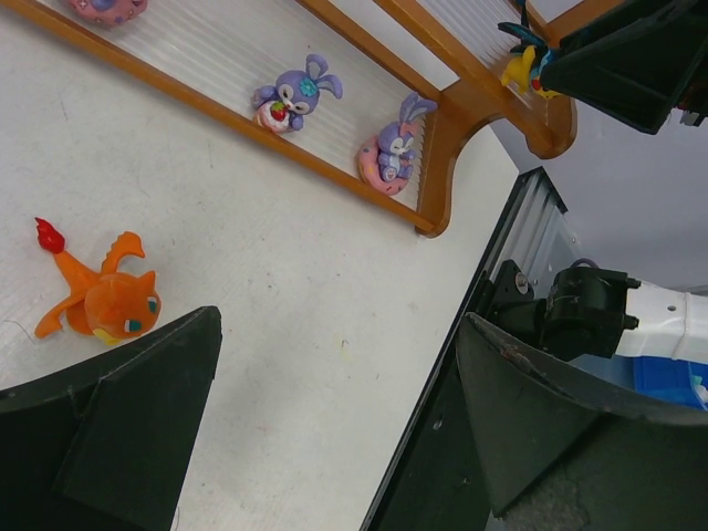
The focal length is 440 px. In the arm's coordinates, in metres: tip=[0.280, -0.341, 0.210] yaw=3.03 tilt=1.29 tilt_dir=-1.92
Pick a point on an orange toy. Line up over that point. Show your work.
Orange toy: pixel (114, 306)
Where the gripper would land: (168, 363)
Gap right in the image: about -0.048 m
Gap up in the image: about 0.022 m
Image right, in the arm's axes = (cos(yaw), sin(yaw)) = (cos(3.03), sin(3.03)) = (-0.994, 0.111)
Image up, in the arm's axes = (-sin(yaw), cos(yaw)) = (-0.111, -0.994)
Move = gap right * image right + gap up * image up = -0.048 * (-0.994, 0.111) + 0.022 * (-0.111, -0.994) = (0.045, -0.027) m
Target = tip + move = (0.280, -0.341) + (0.045, -0.027) = (0.325, -0.368) m
Distance to move = sqrt(0.045^2 + (-0.027)^2) = 0.052 m
Lined up to begin with (within 0.02 m)? 0.052 >= 0.02, so no
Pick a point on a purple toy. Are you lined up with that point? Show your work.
Purple toy: pixel (283, 102)
Where the gripper would land: (168, 363)
Gap right in the image: about 0.050 m
Gap up in the image: about 0.214 m
Image right, in the arm's axes = (cos(yaw), sin(yaw)) = (cos(3.03), sin(3.03)) = (-0.994, 0.111)
Image up, in the arm's axes = (-sin(yaw), cos(yaw)) = (-0.111, -0.994)
Move = gap right * image right + gap up * image up = 0.050 * (-0.994, 0.111) + 0.214 * (-0.111, -0.994) = (-0.073, -0.207) m
Target = tip + move = (0.280, -0.341) + (-0.073, -0.207) = (0.207, -0.548) m
Distance to move = sqrt((-0.073)^2 + (-0.207)^2) = 0.219 m
Lined up (within 0.02 m)? 0.219 >= 0.02, so no
